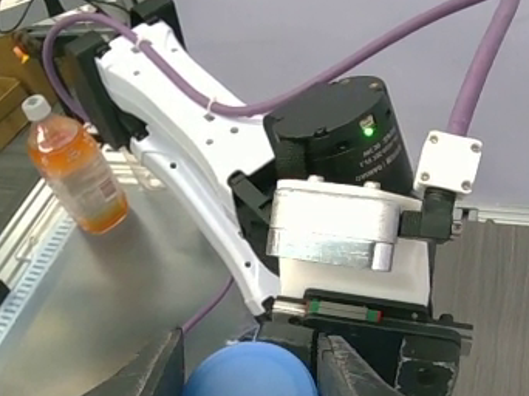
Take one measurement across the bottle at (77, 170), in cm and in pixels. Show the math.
True size ≈ 20.4 cm
Opposite edges: (30, 98), (113, 226)
Apparent size = √((113 - 30)² + (226 - 98)²) = 153 px
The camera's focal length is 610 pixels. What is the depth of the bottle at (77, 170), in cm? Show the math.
Depth = focal length × true size / apparent size = 610 × 20.4 / 153 = 81.3 cm
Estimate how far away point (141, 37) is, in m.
0.45
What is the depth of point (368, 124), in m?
0.26
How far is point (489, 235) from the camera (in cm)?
71.6
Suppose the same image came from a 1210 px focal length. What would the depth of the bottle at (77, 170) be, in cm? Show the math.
Depth = focal length × true size / apparent size = 1210 × 20.4 / 153 = 161.3 cm
